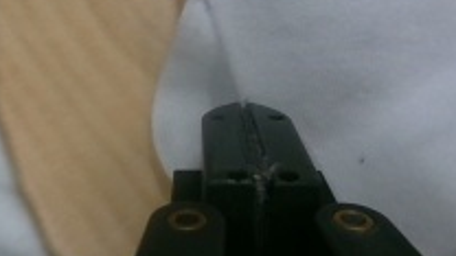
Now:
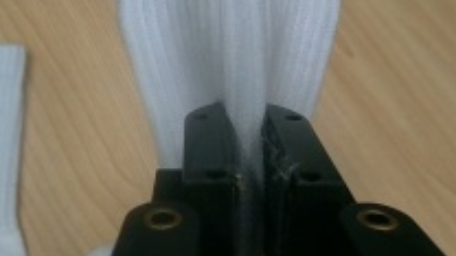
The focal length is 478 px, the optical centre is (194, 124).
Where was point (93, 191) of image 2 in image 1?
[132, 44]
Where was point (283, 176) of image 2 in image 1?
on the gripper
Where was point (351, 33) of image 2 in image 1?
out of view
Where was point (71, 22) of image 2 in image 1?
out of view
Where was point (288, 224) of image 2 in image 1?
on the gripper
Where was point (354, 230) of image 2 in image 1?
on the gripper
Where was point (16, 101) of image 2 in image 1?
out of view
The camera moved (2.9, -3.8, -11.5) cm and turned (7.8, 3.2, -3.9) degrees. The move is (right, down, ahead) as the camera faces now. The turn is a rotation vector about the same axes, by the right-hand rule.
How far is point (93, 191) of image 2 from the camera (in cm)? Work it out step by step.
Match in image 1: (132, 44)
Lens distortion: small
Without the rotation = (132, 44) rotated by (-7.8, -3.2, 3.9) degrees = (109, 104)
Disparity in y = 104 - 191 = -87 px
Pixels from centre = 104 - 124 = -20 px
Depth = (focal length * move down - pixels from centre * move ahead) / disparity = (478 * (-3.8) - (-20) * (-11.5)) / (-87) = (-1816.4 - 230) / (-87) = -2046.4 / (-87) = 23.5 cm
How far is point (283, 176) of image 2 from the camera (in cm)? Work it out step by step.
Match in image 1: it moves with the camera, so can't triangulate
Estimated depth: about 8.1 cm
